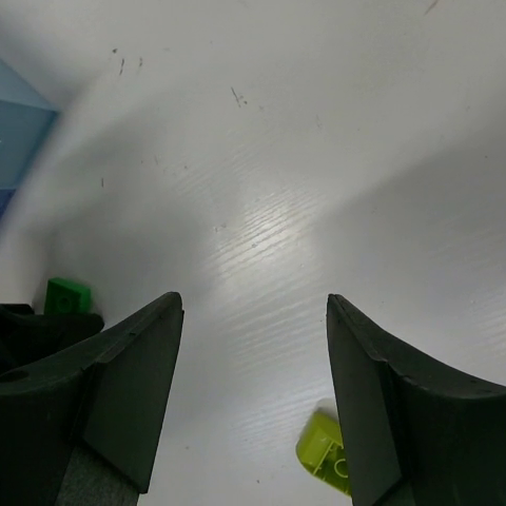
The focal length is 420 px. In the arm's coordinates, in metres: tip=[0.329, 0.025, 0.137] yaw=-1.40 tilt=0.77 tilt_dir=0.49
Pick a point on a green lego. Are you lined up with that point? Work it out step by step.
Green lego: pixel (320, 455)
Where the gripper would land if it went straight down: (317, 251)
Offset right in the picture ≈ 0.009 m
Offset up in the picture ≈ -0.130 m
Picture right, in the arm's axes = (cos(yaw), sin(yaw)) = (cos(-1.40), sin(-1.40)) = (0.170, -0.985)
Picture up, in the arm's axes = (-sin(yaw), cos(yaw)) = (0.985, 0.170)
Move = offset right · picture right + offset up · picture up = 0.009 · (0.170, -0.985) + (-0.130) · (0.985, 0.170) = (-0.127, -0.031) m
New position = tip + move = (0.329, 0.025) + (-0.127, -0.031) = (0.202, -0.006) m
Length of the move = √((-0.127)² + (-0.031)²) = 0.131 m
Lined up (within 0.02 m)? 0.131 ≥ 0.02, so no
